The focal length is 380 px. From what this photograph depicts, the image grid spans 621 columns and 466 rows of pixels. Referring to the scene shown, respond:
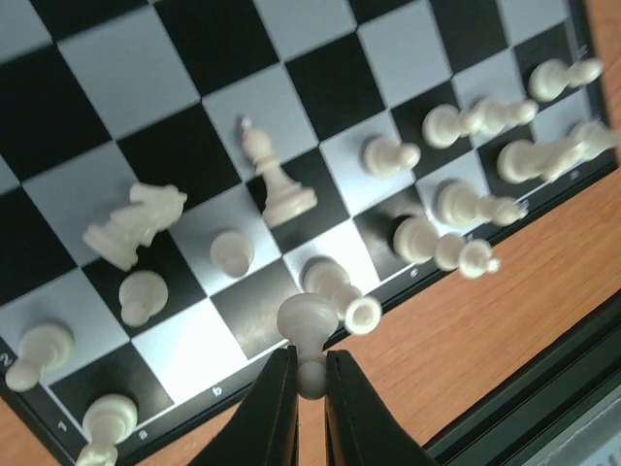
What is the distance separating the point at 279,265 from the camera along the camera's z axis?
0.484 ft

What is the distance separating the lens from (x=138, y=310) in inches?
4.49

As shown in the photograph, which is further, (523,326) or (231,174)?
(523,326)

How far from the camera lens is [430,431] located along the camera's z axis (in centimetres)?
20.7

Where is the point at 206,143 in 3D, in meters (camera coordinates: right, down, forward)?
(-0.035, -0.032, 0.132)

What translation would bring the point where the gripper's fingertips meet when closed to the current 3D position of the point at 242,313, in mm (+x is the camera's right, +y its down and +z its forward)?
(-27, -4, 52)

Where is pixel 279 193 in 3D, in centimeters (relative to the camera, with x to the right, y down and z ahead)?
(-0.9, -1.4, 12.8)

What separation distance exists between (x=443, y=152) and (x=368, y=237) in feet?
0.158

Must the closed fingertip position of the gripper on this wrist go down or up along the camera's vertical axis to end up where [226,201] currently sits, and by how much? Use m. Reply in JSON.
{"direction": "up", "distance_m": 0.047}

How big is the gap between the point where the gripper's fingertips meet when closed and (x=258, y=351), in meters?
0.062

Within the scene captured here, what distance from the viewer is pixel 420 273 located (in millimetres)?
167

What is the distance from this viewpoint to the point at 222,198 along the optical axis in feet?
0.450

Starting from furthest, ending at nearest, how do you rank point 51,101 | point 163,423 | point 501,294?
point 501,294 > point 163,423 > point 51,101

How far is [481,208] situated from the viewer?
144 millimetres

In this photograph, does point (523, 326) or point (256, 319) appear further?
point (523, 326)

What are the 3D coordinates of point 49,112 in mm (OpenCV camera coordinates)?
(-81, -38, 118)

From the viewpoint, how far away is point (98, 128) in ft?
0.402

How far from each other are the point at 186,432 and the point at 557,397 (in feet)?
0.716

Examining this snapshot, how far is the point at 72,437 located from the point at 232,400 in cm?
5.9

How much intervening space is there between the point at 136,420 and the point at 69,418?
0.076 ft

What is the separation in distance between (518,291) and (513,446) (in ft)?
0.331

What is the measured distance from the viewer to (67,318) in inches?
5.14

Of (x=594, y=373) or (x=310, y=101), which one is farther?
(x=594, y=373)

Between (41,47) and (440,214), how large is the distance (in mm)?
153

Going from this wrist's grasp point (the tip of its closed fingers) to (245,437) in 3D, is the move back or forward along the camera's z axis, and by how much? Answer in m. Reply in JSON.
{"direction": "back", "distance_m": 0.039}

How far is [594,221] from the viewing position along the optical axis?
21.3cm

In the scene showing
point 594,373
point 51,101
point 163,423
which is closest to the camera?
point 51,101
